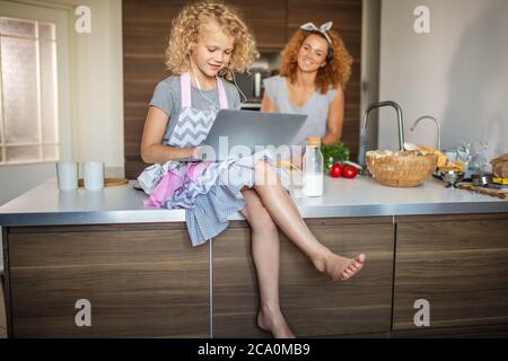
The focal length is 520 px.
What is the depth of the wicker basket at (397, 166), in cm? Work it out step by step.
Endpoints: (366, 166), (436, 167)
True size ~ 25.7 cm
Size in pixels = sqrt((436 - 366)**2 + (167 - 166)**2) = 70 px
Depth = focal length * true size / size in pixels = 520 * 25.7 / 70 = 190.9 cm
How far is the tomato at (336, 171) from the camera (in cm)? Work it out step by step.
Endpoints: (335, 162), (335, 178)
True size ~ 6.6 cm
Size in pixels = 178 - 162 = 16 px
Depth = focal length * true size / size in pixels = 520 * 6.6 / 16 = 214.5 cm
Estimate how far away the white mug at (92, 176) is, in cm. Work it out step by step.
Endpoints: (93, 161), (93, 191)
True size ~ 10.5 cm
Size in pixels = 191 - 161 = 30 px
Depth = focal length * true size / size in pixels = 520 * 10.5 / 30 = 182.0 cm
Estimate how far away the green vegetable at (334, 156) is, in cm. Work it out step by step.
Endpoints: (323, 158), (350, 153)
True size ~ 12.0 cm
Size in pixels = sqrt((350 - 323)**2 + (158 - 153)**2) = 27 px
Depth = focal length * true size / size in pixels = 520 * 12.0 / 27 = 231.1 cm
